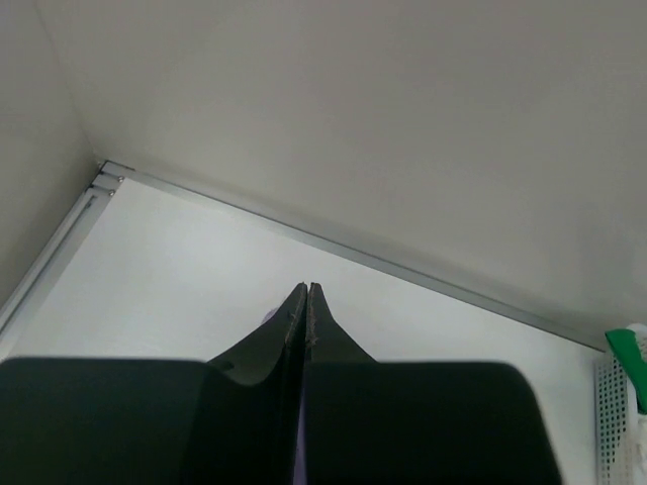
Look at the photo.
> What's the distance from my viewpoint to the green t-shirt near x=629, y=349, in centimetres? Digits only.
63.3
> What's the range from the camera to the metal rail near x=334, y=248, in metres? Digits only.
0.697
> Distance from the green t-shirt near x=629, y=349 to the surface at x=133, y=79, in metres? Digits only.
0.828
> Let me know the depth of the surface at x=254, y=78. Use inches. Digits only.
17.1
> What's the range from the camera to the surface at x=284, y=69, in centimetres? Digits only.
41.4
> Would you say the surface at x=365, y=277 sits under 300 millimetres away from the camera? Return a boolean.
false
